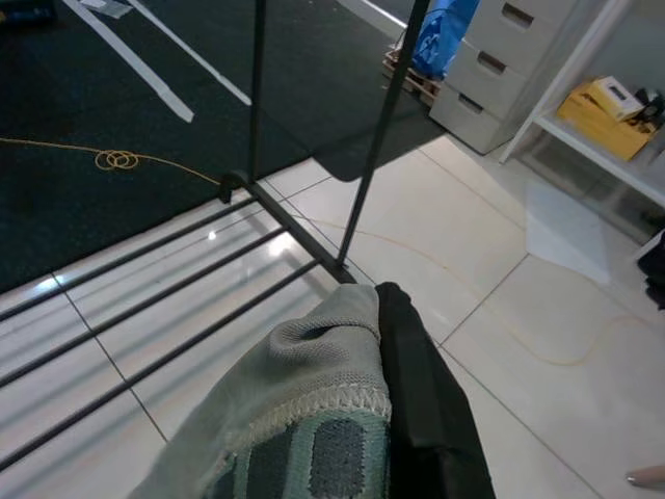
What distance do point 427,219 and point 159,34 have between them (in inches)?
43.08

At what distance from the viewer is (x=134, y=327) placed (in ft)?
2.61

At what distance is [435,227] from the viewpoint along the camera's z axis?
1196 millimetres

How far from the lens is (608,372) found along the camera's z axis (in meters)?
1.03

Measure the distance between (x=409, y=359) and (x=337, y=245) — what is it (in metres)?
0.98

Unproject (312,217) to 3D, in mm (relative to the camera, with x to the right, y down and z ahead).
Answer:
(-71, -75, 1096)

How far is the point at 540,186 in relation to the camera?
1.46 metres

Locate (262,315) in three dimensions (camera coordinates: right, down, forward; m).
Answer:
(-0.162, 0.146, 0.880)

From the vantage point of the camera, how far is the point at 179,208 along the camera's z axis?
0.99 metres

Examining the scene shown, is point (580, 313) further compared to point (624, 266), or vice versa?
point (624, 266)

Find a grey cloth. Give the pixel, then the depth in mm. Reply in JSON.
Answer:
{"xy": [302, 417], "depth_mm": 65}

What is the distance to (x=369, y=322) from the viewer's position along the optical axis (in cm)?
8.5

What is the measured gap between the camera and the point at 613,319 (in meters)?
1.15

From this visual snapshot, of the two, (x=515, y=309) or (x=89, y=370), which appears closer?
(x=89, y=370)

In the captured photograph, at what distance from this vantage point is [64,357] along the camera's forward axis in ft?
2.40

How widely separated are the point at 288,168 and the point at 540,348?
0.81 metres

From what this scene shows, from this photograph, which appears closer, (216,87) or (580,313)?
(580,313)

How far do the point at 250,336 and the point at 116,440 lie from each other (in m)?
0.28
